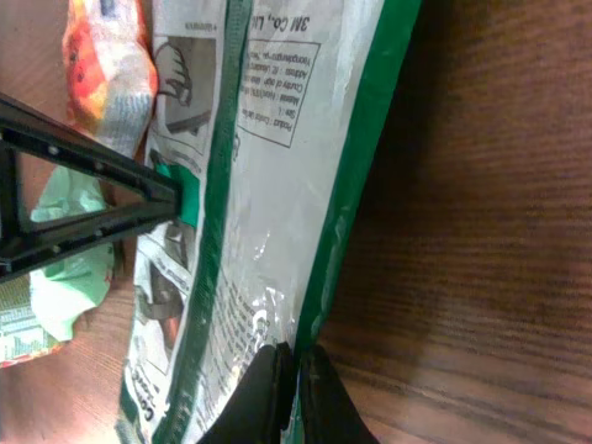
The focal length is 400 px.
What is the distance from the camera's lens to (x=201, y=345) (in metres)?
0.141

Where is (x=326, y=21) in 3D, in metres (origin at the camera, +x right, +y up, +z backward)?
(0.007, 0.044, -0.088)

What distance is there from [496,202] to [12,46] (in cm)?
41.3

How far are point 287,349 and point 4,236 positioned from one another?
0.376 feet

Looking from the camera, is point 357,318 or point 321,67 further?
point 357,318

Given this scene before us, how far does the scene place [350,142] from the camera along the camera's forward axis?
0.282ft

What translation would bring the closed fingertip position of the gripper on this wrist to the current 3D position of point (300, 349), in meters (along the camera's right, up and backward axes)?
(0.003, 0.005, 0.003)

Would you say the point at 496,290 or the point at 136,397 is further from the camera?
the point at 136,397

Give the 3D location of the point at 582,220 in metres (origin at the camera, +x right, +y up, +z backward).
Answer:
(0.058, 0.000, -0.082)

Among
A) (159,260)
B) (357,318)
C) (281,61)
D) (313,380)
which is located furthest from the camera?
(159,260)

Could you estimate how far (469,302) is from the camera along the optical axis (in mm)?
99

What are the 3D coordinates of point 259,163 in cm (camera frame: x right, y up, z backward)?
(-1.0, 1.6, -11.1)

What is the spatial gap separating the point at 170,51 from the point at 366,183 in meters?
0.094

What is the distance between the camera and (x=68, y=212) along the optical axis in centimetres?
19.3

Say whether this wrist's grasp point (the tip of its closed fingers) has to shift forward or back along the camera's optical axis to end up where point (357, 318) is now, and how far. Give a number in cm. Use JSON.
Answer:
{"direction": "forward", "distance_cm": 2.6}

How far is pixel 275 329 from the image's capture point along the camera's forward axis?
0.106 m

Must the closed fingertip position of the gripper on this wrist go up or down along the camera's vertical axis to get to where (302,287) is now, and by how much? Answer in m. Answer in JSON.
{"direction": "up", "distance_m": 0.019}

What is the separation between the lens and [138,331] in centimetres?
18.0

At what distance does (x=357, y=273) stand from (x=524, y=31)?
0.072m

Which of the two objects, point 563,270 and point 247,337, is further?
point 247,337

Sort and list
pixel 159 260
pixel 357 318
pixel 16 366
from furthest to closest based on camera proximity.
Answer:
pixel 16 366, pixel 159 260, pixel 357 318

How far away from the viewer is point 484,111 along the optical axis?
0.306 ft

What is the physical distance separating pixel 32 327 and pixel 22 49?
22.6 centimetres

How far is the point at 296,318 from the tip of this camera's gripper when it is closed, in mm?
12

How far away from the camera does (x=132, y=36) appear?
0.161 metres

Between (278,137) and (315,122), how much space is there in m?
0.014

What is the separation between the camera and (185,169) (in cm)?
15.3
